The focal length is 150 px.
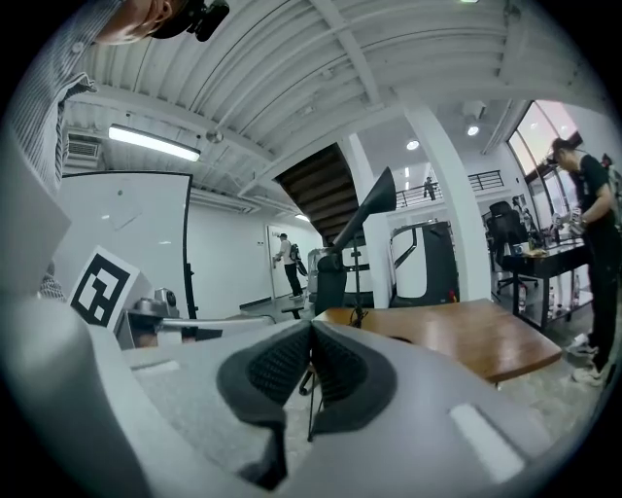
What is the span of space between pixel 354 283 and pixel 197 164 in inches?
128.43

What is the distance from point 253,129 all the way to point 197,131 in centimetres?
72.0

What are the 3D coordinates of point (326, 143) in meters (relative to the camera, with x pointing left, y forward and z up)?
(-0.197, 1.749, 1.428)

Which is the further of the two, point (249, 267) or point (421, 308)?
point (249, 267)

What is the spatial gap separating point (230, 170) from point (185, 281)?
7.870 ft

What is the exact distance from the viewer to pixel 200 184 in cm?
244.0

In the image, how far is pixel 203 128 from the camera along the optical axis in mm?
1120

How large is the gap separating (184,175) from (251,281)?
117.89 inches

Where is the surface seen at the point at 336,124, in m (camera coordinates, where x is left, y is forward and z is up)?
(-0.308, 1.475, 1.510)

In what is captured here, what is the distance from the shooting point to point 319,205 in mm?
2915

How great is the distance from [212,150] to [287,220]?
119.32 inches

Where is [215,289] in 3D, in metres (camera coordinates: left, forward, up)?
(1.975, 2.642, -0.843)

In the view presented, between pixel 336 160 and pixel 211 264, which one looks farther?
pixel 211 264

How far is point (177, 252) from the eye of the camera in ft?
2.185

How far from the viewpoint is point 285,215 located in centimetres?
450.6

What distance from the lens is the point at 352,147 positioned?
1684mm

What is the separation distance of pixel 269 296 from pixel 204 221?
94.29 inches

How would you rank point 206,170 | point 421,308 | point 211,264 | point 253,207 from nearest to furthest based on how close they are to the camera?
point 421,308 < point 206,170 < point 211,264 < point 253,207

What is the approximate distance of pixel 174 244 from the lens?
25.90 inches

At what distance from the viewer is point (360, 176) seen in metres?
1.617

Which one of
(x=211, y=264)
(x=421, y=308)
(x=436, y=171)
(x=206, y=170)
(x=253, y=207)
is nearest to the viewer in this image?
(x=421, y=308)

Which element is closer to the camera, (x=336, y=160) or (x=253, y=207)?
(x=336, y=160)

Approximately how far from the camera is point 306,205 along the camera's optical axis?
3010mm
